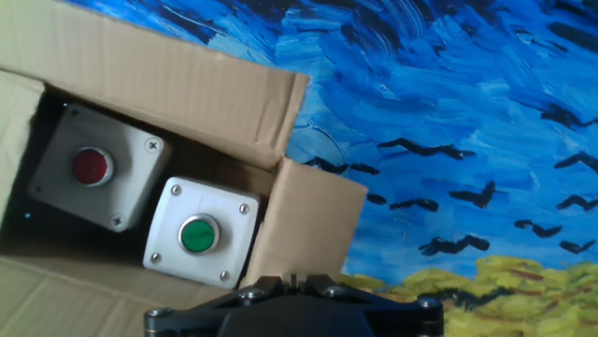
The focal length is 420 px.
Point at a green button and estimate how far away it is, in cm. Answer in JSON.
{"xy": [198, 234], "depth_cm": 30.4}
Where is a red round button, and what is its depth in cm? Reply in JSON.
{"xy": [92, 162], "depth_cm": 29.4}
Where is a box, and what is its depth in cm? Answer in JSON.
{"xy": [78, 293], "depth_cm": 24.4}
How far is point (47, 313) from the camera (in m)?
0.231
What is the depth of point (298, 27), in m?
0.412
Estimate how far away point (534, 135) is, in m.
0.425
